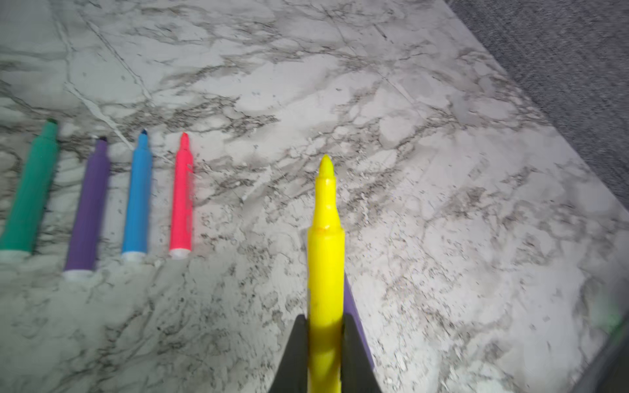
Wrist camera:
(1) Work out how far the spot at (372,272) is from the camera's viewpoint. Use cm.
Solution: about 22.5 centimeters
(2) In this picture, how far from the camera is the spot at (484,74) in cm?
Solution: about 46.8 centimeters
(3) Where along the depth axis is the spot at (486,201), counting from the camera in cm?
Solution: about 31.1 centimeters
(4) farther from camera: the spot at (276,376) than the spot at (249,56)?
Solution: no
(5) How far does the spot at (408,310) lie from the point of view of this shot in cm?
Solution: about 21.8 centimeters
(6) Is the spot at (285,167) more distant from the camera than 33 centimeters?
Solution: no
